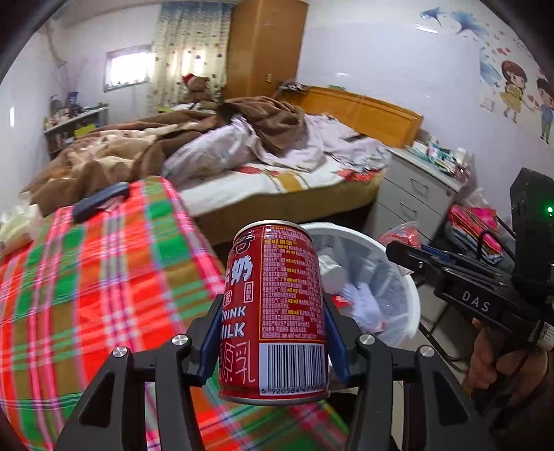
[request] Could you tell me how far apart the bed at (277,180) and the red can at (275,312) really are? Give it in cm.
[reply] 71.4
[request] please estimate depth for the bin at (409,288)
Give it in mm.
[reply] 268
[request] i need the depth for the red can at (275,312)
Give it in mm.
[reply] 84
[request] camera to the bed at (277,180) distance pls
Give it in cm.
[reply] 75.1
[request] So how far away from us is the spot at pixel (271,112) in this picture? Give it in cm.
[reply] 93.1
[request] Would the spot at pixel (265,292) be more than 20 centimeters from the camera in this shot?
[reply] No.
